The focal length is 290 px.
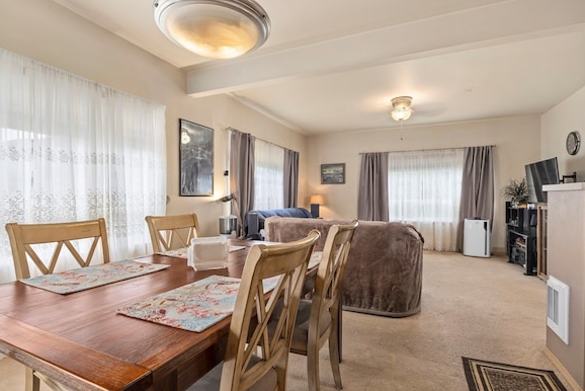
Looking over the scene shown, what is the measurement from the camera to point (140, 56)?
309 centimetres

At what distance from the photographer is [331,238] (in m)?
1.31

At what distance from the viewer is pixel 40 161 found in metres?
2.19

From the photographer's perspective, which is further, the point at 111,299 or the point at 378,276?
the point at 378,276

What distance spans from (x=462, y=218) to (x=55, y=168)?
6.43m

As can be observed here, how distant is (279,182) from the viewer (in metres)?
6.02

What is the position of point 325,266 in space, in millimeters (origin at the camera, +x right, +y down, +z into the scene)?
(147, 324, 1325)

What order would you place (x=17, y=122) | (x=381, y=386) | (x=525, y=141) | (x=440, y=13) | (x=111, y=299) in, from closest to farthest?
1. (x=111, y=299)
2. (x=381, y=386)
3. (x=17, y=122)
4. (x=440, y=13)
5. (x=525, y=141)

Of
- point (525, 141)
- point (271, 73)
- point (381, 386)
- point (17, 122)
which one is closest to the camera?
point (381, 386)

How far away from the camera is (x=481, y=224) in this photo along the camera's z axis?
550 cm

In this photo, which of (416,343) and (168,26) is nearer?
(168,26)

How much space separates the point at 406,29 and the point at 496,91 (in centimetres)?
254

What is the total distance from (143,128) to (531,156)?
6487 millimetres

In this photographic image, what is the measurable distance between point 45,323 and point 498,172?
6896 millimetres

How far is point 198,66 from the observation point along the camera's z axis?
3.59m

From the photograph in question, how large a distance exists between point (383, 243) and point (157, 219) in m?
1.93

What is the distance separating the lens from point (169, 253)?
5.97 ft

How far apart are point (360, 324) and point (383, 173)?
4.60 metres

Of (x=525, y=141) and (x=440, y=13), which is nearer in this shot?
(x=440, y=13)

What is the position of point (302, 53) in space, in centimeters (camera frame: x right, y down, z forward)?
(9, -145, 305)

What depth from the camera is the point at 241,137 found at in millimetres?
4701

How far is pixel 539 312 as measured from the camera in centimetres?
284

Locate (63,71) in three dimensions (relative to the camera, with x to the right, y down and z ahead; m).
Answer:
(-1.87, -1.01, 2.39)
